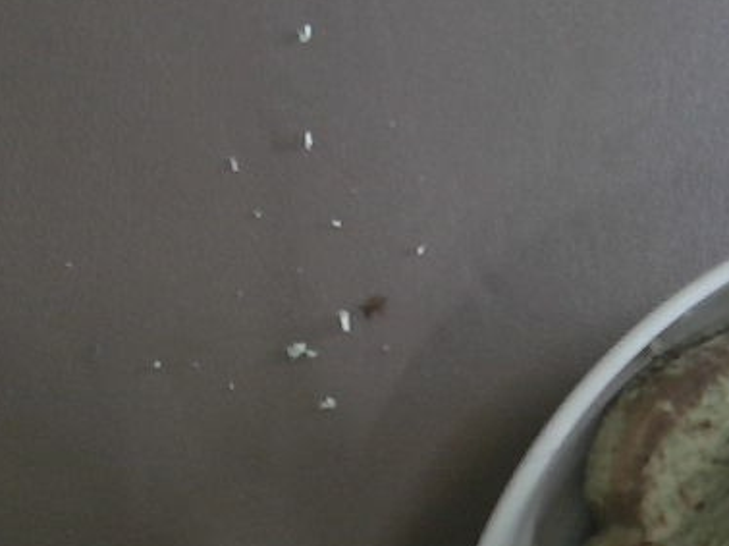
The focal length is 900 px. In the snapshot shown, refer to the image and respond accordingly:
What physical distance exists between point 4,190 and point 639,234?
118mm

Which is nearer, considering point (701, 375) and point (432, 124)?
point (701, 375)

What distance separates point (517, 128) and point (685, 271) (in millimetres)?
46

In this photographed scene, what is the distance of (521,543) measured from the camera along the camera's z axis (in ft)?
0.526

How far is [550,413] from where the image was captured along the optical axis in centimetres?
17.3

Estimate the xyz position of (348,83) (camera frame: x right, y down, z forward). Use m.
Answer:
(-0.003, -0.034, 0.167)

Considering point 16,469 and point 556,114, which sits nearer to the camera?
point 16,469

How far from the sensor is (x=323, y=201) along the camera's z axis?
0.164 metres

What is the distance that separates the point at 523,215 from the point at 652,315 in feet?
0.109

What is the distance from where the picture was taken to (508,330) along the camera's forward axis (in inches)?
6.77

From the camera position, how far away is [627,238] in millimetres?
179

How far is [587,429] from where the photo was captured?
0.548 ft

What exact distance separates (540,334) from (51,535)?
9.6cm

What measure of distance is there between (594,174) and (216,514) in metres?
0.097

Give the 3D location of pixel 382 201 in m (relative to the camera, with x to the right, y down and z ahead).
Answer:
(0.003, -0.013, 0.167)

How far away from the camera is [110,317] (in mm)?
154

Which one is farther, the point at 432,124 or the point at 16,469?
the point at 432,124

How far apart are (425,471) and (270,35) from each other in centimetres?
8.4

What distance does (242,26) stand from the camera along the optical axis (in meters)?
0.162

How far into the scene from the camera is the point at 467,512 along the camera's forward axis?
0.552 ft

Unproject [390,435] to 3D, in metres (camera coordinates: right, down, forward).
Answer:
(0.005, 0.030, 0.165)
